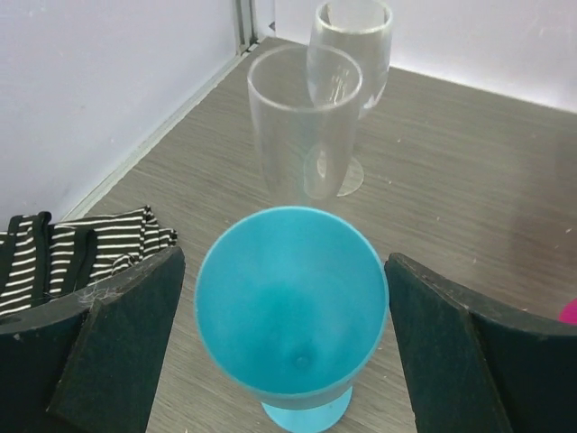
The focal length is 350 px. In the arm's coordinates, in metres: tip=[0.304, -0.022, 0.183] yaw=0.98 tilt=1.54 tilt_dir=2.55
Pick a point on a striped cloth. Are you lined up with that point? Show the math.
Striped cloth: pixel (49, 261)
Spot straight below the gripper: (283, 258)
Offset right in the picture ≈ -0.215 m
Offset up in the picture ≈ 0.088 m
Picture right, in the arm's axes = (cos(yaw), sin(yaw)) = (cos(0.98), sin(0.98)) = (0.557, 0.830)
Picture up, in the arm's axes = (-sin(yaw), cos(yaw)) = (-0.830, 0.557)
Move = offset right * picture right + offset up * picture up = -0.215 * (0.557, 0.830) + 0.088 * (-0.830, 0.557) = (-0.193, -0.129) m
New position = tip + move = (0.304, -0.022) + (-0.193, -0.129) = (0.111, -0.151) m
Distance to move = sqrt((-0.193)^2 + (-0.129)^2) = 0.232 m
Lined up (within 0.02 m)? 0.232 >= 0.02, so no
